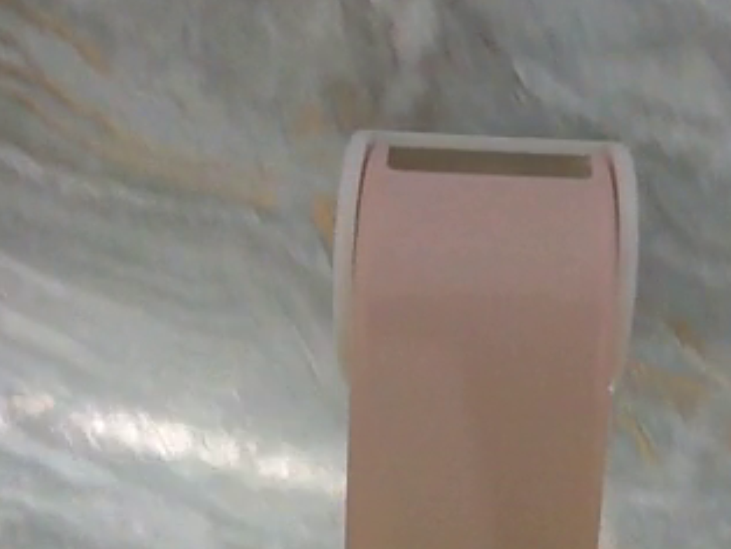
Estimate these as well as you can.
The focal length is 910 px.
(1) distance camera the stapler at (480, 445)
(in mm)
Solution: 75 mm
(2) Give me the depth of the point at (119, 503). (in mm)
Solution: 146 mm
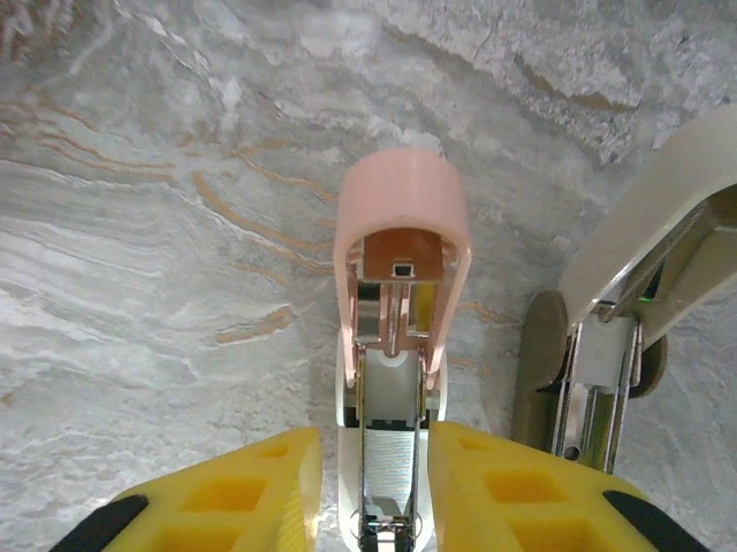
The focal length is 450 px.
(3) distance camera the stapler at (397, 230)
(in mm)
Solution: 70 mm
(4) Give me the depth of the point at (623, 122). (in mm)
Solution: 136 mm
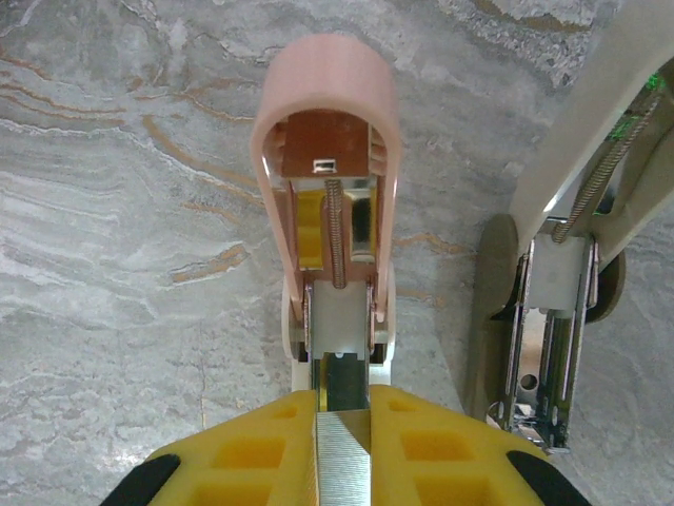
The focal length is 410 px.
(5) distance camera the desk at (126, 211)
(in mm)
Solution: 125 mm
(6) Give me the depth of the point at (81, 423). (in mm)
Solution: 124 mm
